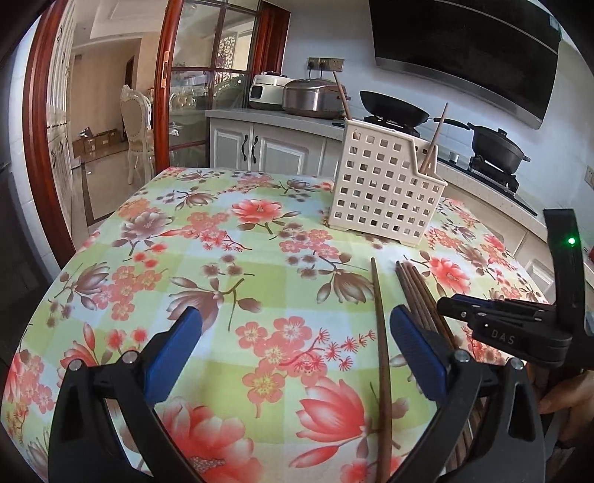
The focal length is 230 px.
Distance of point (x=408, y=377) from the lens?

About 0.148 meters.

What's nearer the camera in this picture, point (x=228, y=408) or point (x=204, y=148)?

Point (x=228, y=408).

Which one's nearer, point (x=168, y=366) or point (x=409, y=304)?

Point (x=168, y=366).

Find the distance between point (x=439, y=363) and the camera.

About 0.064 meters.

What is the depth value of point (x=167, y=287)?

About 0.192 meters.

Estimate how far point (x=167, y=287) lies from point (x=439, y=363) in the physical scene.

About 0.217 meters.

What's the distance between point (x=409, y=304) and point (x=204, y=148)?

About 1.537 meters.

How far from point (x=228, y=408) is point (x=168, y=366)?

About 0.077 meters.

